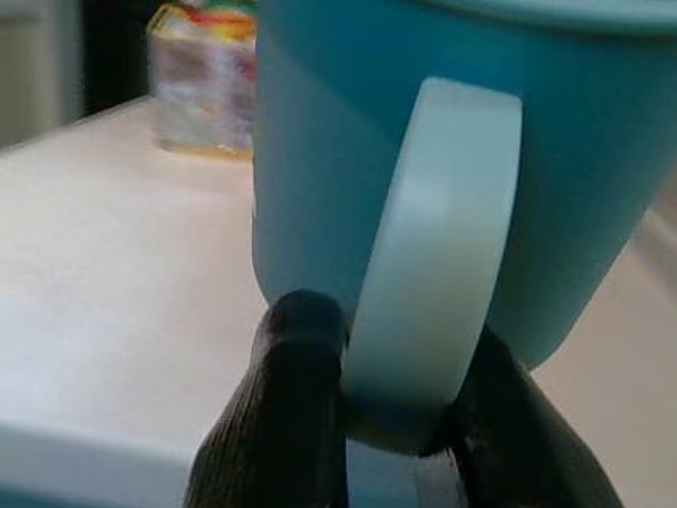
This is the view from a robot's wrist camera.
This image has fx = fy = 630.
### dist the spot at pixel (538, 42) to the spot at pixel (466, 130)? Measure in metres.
roughly 0.014 m

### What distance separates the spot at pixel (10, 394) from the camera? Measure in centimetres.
roughly 25.6 cm

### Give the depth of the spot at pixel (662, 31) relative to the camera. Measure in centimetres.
roughly 7.5 cm

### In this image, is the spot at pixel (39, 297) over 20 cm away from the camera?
yep

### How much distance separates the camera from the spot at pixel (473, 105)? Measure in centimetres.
roughly 7.6 cm

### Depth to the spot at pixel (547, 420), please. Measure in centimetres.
roughly 6.6 cm

